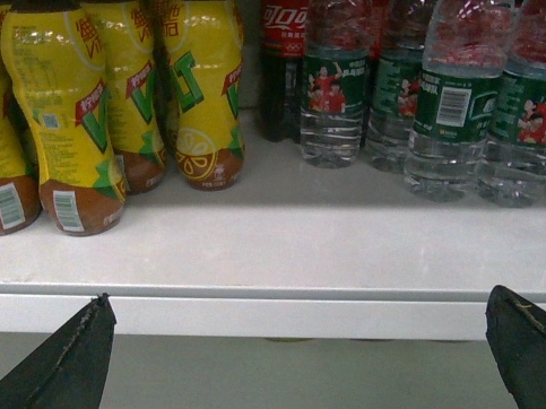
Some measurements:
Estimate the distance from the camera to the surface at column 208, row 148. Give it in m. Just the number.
0.42
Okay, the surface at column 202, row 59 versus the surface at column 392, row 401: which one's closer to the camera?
surface at column 202, row 59
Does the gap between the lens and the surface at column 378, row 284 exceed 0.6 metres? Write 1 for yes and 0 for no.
0
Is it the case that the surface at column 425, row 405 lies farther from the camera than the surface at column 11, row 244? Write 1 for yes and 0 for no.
1
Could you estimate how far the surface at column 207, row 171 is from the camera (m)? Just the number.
0.43
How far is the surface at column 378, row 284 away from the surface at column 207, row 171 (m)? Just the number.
0.19
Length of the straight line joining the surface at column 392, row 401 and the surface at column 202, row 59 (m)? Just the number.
0.44
